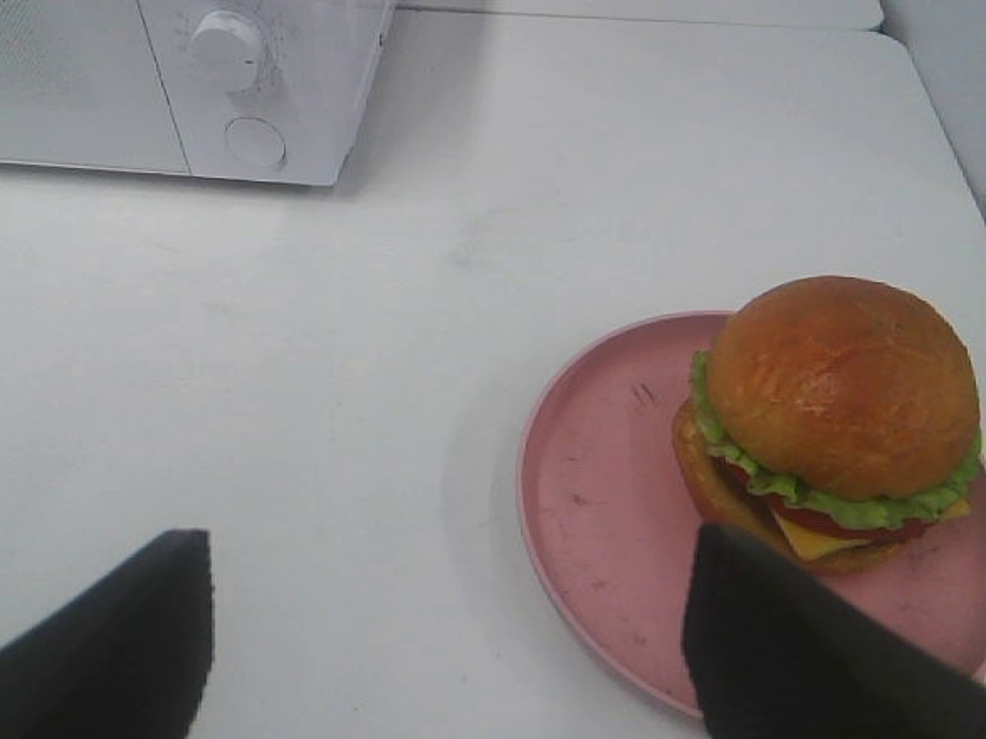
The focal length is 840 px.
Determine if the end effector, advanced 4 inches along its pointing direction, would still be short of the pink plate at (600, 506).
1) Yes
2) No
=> 1) Yes
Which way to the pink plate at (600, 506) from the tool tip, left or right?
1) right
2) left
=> 1) right
